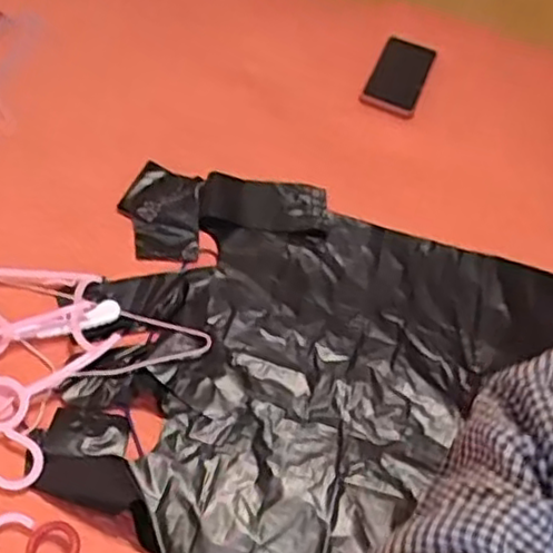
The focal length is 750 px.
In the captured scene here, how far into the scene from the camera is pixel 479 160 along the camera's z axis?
3.828 ft

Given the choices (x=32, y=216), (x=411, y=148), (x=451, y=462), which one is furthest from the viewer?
(x=411, y=148)

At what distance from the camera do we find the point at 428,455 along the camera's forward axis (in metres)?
0.774

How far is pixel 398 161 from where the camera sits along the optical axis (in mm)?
1125

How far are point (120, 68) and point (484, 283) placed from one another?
1.923ft

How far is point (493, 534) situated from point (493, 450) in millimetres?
44

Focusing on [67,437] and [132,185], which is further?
[132,185]

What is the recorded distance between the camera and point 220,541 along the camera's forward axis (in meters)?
0.676

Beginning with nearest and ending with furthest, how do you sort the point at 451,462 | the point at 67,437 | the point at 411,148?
the point at 451,462
the point at 67,437
the point at 411,148

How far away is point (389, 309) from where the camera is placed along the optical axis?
35.64 inches

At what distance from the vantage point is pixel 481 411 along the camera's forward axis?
37.0cm

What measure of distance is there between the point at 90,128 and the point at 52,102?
0.078 metres

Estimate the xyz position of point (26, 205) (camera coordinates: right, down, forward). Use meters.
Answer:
(-0.309, -0.087, 0.924)

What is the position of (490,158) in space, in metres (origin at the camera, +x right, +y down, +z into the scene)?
(0.295, -0.156, 1.170)

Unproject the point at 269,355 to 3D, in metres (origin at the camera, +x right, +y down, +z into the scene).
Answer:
(-0.008, 0.087, 0.818)

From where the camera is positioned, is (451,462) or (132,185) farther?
(132,185)

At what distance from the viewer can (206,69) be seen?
115.0 cm

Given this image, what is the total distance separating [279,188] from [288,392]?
0.302 meters

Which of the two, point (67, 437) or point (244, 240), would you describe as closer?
point (67, 437)

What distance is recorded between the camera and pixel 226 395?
77.8 cm

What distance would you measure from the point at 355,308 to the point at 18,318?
386 mm

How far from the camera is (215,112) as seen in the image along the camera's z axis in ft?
3.548

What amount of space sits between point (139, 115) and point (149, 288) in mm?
296
